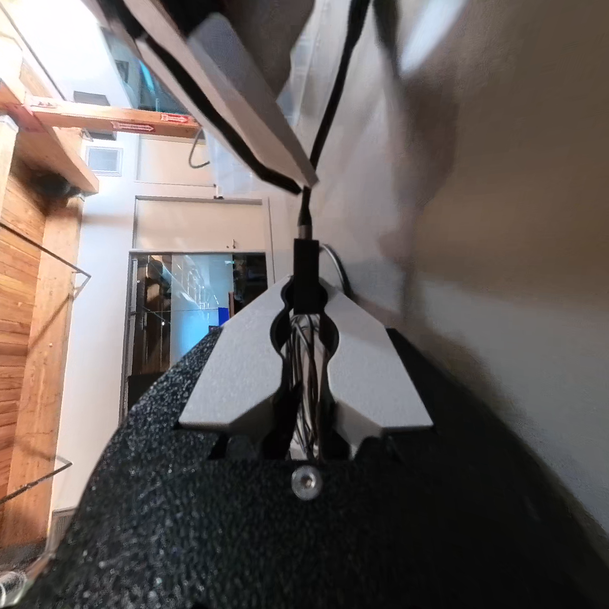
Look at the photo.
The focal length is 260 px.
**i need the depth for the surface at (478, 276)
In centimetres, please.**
7.6 centimetres

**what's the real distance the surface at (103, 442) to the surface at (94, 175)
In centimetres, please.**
378.0 centimetres

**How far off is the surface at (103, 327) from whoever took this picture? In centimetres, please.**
353.6 centimetres

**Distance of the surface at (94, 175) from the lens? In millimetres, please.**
3837 millimetres

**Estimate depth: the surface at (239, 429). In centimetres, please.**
6.4 centimetres

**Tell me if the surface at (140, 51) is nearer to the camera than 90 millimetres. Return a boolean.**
False

